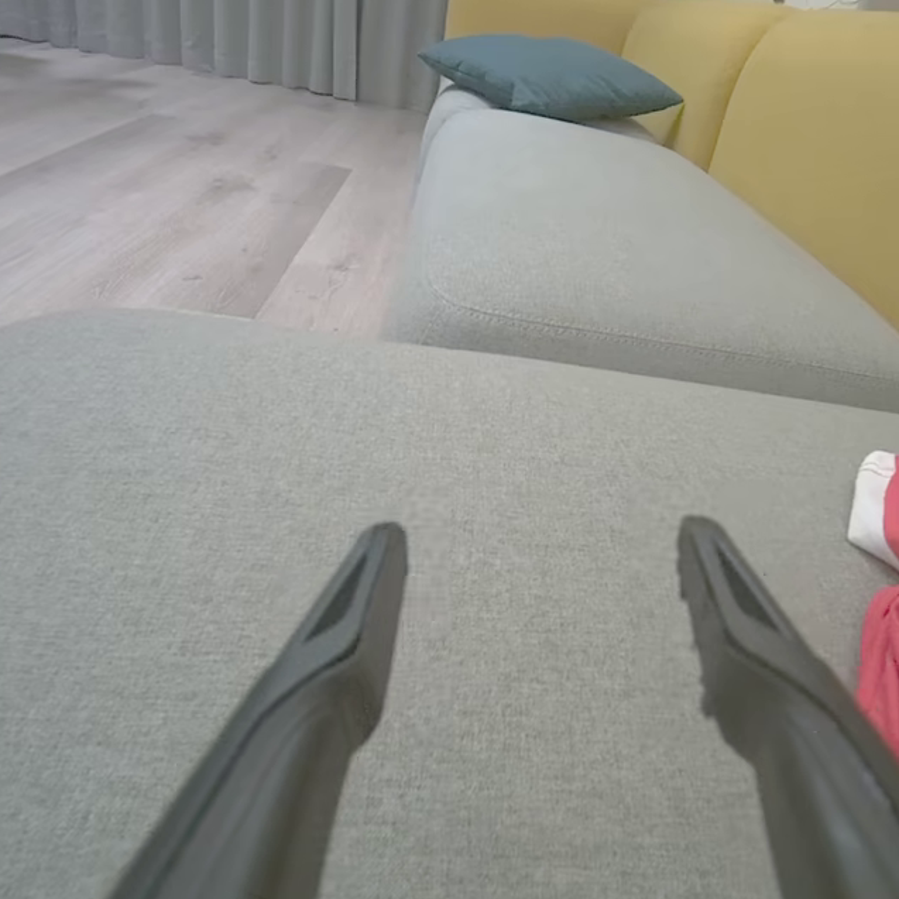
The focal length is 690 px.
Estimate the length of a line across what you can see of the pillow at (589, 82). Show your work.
True size ~ 64.2 cm
Edges: (421, 53), (681, 99)
Size in pixels = sqrt((681 - 421)**2 + (99 - 53)**2) = 264 px
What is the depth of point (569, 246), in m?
0.693
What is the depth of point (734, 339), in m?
0.638
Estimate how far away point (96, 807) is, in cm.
17.2
